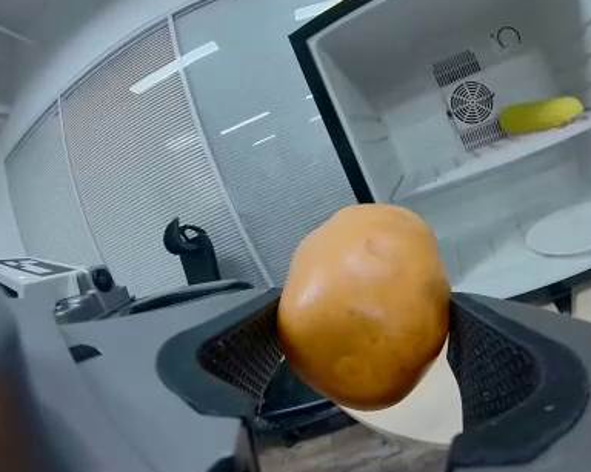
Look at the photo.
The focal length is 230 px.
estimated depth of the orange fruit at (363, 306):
69 mm
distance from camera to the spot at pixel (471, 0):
150 mm
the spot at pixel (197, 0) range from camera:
1048 mm
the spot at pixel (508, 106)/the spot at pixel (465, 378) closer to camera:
The spot at pixel (465, 378)
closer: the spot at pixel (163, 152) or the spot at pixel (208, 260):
The spot at pixel (208, 260)
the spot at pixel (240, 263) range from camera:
1406 mm
